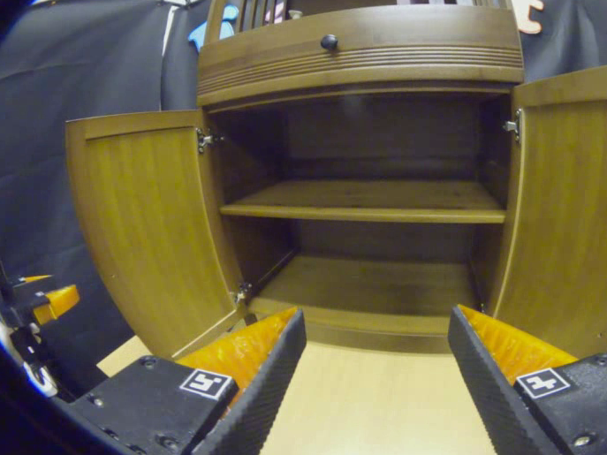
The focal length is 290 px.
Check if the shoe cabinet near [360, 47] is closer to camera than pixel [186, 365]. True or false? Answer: false
